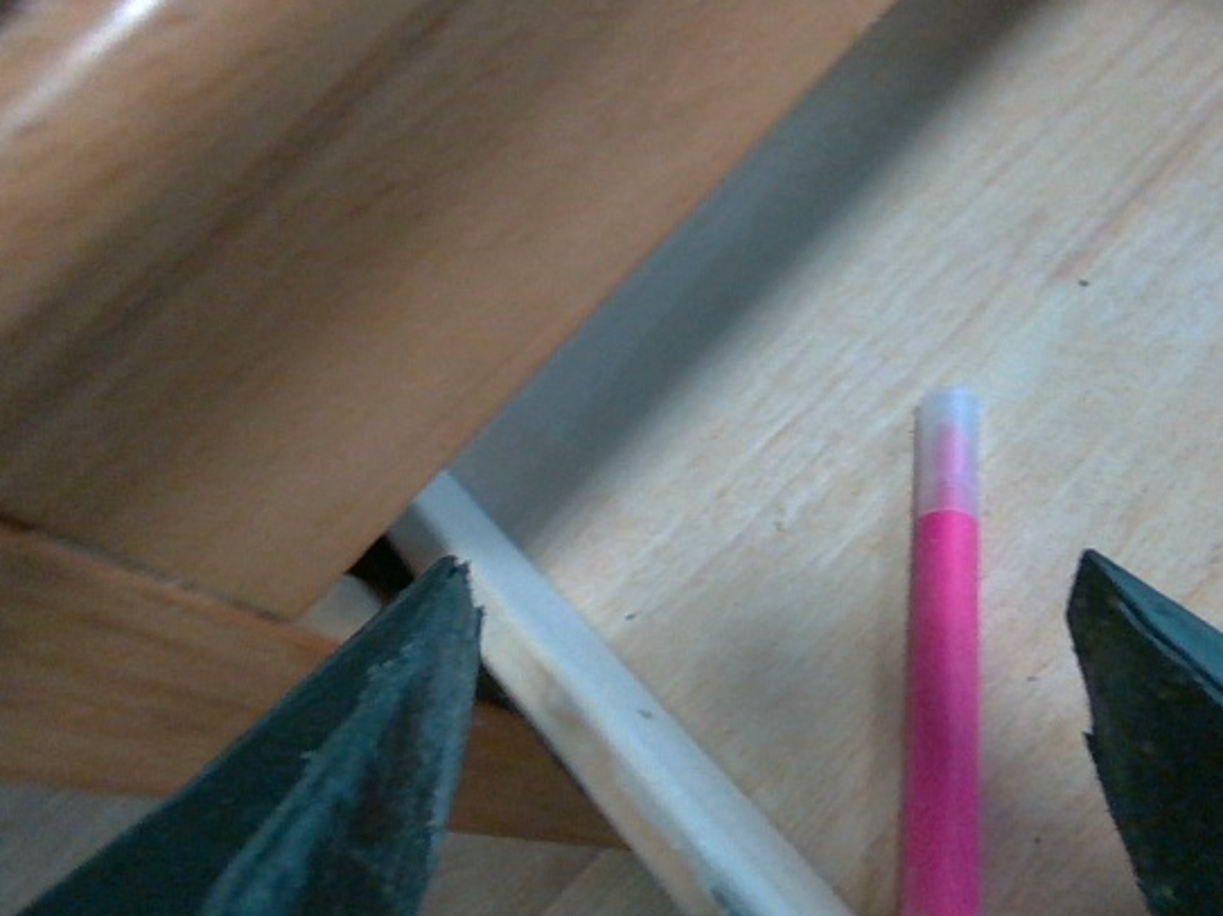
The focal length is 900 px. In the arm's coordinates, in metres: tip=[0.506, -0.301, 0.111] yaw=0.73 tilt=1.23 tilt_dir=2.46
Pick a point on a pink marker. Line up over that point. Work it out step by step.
Pink marker: pixel (942, 729)
Where the gripper would land: (942, 839)
Gap right in the picture ~ 0.004 m
Gap up in the picture ~ 0.022 m
Picture right, in the arm's axes = (cos(yaw), sin(yaw)) = (cos(0.73), sin(0.73)) = (0.745, 0.667)
Picture up, in the arm's axes = (-sin(yaw), cos(yaw)) = (-0.667, 0.745)
Move = gap right * picture right + gap up * picture up = 0.004 * (0.745, 0.667) + 0.022 * (-0.667, 0.745) = (-0.012, 0.019) m
Goal = tip + move = (0.506, -0.301) + (-0.012, 0.019) = (0.494, -0.282) m
Length of the move = sqrt((-0.012)**2 + 0.019**2) = 0.022 m
Already lined up (within 0.02 m)? 0.022 >= 0.02, so no
